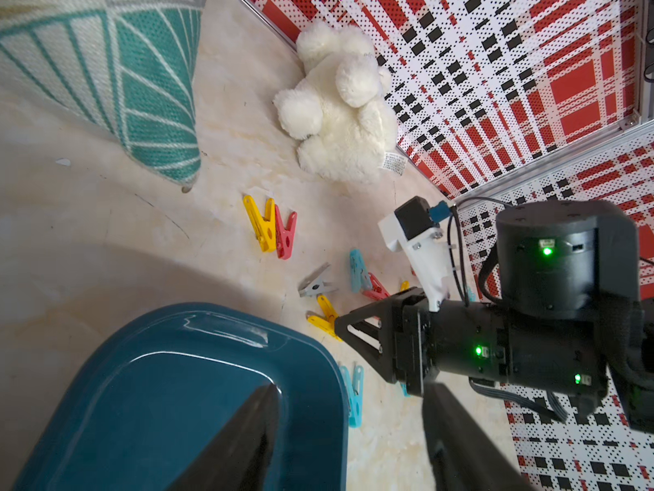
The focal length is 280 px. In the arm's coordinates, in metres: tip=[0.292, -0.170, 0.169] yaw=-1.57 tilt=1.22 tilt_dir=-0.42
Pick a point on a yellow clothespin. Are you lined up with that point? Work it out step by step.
Yellow clothespin: pixel (264, 226)
Where the gripper would land if it went straight down: (180, 412)
Error right in the image ≈ 0.029 m
Error up in the image ≈ 0.150 m
Image right, in the arm's axes = (cos(yaw), sin(yaw)) = (cos(-1.57), sin(-1.57)) = (0.001, -1.000)
Image up, in the arm's axes = (-sin(yaw), cos(yaw)) = (1.000, 0.001)
Move = error right · image right + error up · image up = 0.029 · (0.001, -1.000) + 0.150 · (1.000, 0.001) = (0.150, -0.029) m
New position = tip + move = (0.292, -0.170) + (0.150, -0.029) = (0.442, -0.199) m
Distance to move = √(0.150² + (-0.029)²) = 0.153 m
Lined up (within 0.02 m)? 0.153 ≥ 0.02, so no
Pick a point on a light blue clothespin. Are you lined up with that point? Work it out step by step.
Light blue clothespin: pixel (359, 275)
Where the gripper would land if it went straight down: (180, 412)
Error right in the image ≈ 0.176 m
Error up in the image ≈ 0.153 m
Image right, in the arm's axes = (cos(yaw), sin(yaw)) = (cos(-1.57), sin(-1.57)) = (0.001, -1.000)
Image up, in the arm's axes = (-sin(yaw), cos(yaw)) = (1.000, 0.001)
Move = error right · image right + error up · image up = 0.176 · (0.001, -1.000) + 0.153 · (1.000, 0.001) = (0.153, -0.176) m
New position = tip + move = (0.292, -0.170) + (0.153, -0.176) = (0.445, -0.346) m
Distance to move = √(0.153² + (-0.176)²) = 0.233 m
Lined up (within 0.02 m)? 0.233 ≥ 0.02, so no
